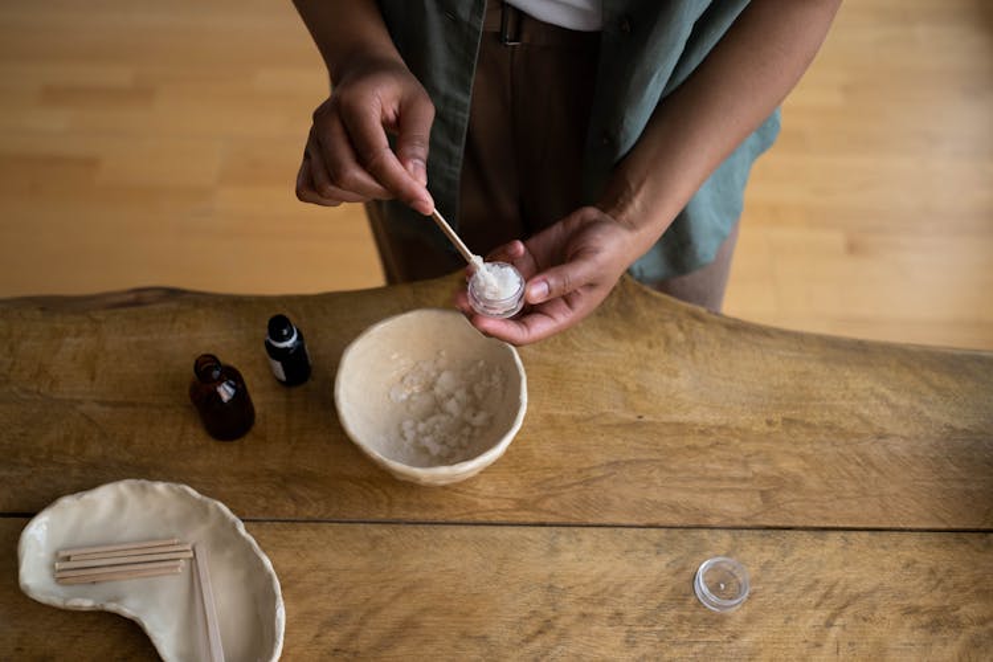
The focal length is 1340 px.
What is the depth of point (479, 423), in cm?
102.2
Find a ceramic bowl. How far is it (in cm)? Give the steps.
Pixel: (430, 396)
Opposite edges: (336, 376), (523, 415)
Size in pixels = sqrt((523 - 336)**2 + (415 - 376)**2) = 191 px
True size ~ 14.6 cm
Distance from the camera = focal length * true size / size in pixels = 1340 * 14.6 / 191 = 102.4 cm
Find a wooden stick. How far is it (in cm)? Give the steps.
Pixel: (121, 560)
Opposite edges: (56, 567), (192, 554)
Size in pixels = sqrt((192 - 56)**2 + (567 - 554)**2) = 137 px
True size ~ 9.6 cm
Distance from the camera = focal length * true size / size in pixels = 1340 * 9.6 / 137 = 93.9 cm
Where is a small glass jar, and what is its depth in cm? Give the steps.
Pixel: (497, 295)
Opposite edges: (468, 287), (523, 297)
Size in pixels = sqrt((523 - 468)**2 + (297 - 287)**2) = 56 px
True size ~ 4.1 cm
Distance from the camera = focal length * true size / size in pixels = 1340 * 4.1 / 56 = 98.1 cm
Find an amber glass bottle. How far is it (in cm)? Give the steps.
Pixel: (221, 399)
Opposite edges: (201, 354), (237, 437)
Size in pixels = sqrt((237 - 201)**2 + (437 - 354)**2) = 90 px
True size ~ 6.7 cm
Distance from the camera = focal length * true size / size in pixels = 1340 * 6.7 / 90 = 99.8 cm
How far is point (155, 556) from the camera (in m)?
0.948
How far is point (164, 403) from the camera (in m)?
1.029
